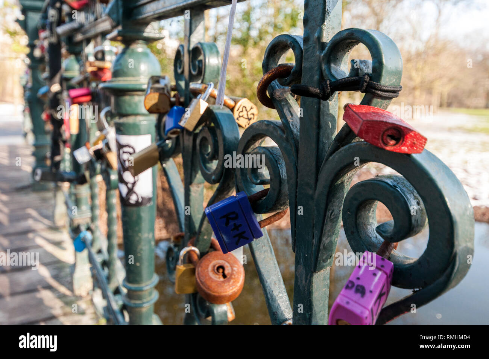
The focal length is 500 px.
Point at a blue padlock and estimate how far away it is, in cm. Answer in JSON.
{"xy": [233, 222], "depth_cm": 37.0}
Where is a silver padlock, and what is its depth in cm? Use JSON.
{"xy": [195, 109], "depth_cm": 43.4}
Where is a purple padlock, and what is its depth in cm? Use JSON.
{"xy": [363, 292], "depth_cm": 27.3}
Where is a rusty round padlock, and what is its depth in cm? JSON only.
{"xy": [219, 277], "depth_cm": 42.7}
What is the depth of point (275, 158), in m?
0.359
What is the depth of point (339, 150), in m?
0.294
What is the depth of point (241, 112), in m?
0.443
